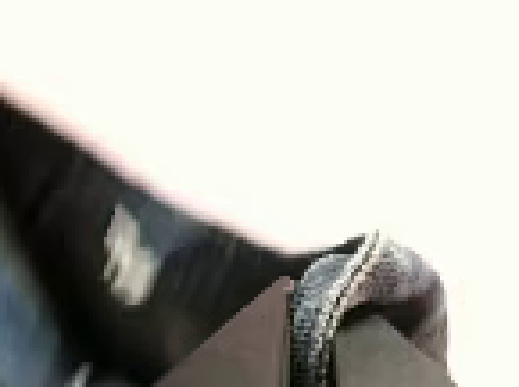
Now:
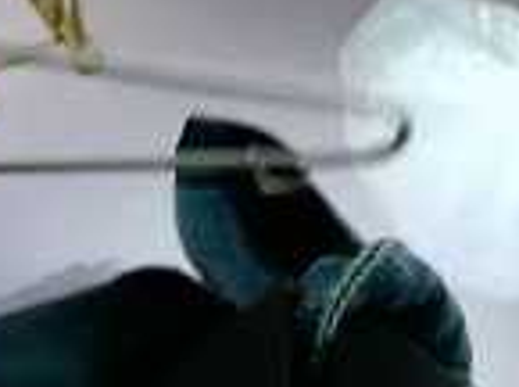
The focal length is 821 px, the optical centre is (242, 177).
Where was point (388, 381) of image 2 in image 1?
on the gripper
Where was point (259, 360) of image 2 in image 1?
on the gripper
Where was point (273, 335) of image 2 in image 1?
on the gripper
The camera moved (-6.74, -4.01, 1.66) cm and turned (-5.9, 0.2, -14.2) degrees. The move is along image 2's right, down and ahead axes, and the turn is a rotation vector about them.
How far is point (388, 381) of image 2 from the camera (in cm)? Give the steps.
Same point in image 1: it moves with the camera, so can't triangulate
Depth ~ 11.7 cm
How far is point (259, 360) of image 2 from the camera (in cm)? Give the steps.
Same point in image 1: it moves with the camera, so can't triangulate
Depth ~ 12.3 cm
